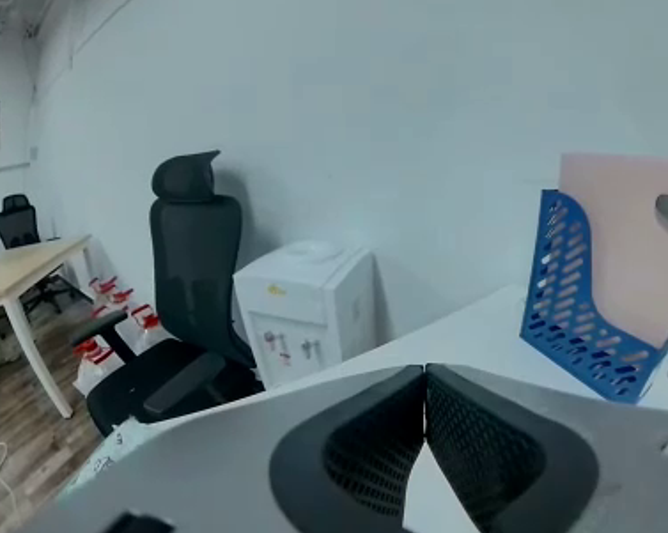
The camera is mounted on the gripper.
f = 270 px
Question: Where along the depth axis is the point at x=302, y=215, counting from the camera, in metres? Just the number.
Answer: 0.952

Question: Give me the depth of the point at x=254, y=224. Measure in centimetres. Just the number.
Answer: 107.1

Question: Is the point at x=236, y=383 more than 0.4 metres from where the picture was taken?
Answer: yes

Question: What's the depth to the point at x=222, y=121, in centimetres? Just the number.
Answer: 97.0

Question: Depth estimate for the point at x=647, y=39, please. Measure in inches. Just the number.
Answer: 8.9

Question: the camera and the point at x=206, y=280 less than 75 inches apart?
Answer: yes

